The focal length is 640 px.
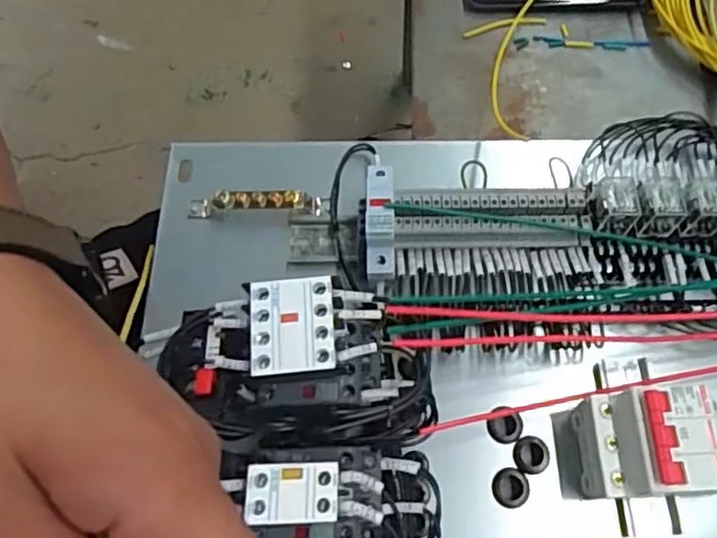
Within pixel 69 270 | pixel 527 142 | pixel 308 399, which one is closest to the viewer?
pixel 69 270

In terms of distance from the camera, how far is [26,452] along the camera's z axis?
174 millimetres

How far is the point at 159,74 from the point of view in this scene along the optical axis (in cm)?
123.1

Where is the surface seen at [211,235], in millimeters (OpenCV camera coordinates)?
(-103, -25, 465)

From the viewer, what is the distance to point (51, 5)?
51.07 inches

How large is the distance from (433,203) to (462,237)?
29 millimetres

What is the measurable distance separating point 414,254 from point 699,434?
0.628 feet

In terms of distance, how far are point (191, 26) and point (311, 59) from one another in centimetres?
25.7

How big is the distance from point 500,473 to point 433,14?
14.96 inches

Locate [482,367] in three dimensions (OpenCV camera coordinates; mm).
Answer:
(82, 63, 423)

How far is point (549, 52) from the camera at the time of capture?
52.3 centimetres

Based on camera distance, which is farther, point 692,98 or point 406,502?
point 692,98

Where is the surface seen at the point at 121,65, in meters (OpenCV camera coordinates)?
(-0.448, -0.389, 1.229)

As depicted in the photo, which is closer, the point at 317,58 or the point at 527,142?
the point at 527,142

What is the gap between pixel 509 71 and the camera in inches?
20.31

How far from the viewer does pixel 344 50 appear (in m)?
1.254

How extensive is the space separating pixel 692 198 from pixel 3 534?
1.249 feet

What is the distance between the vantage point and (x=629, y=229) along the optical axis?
1.314ft

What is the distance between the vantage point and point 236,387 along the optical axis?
345 millimetres

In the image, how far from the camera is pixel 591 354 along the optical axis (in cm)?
41.9

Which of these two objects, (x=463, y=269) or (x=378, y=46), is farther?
(x=378, y=46)

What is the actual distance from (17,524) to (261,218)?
0.307 m

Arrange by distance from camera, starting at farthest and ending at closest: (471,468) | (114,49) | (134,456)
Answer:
(114,49) → (471,468) → (134,456)
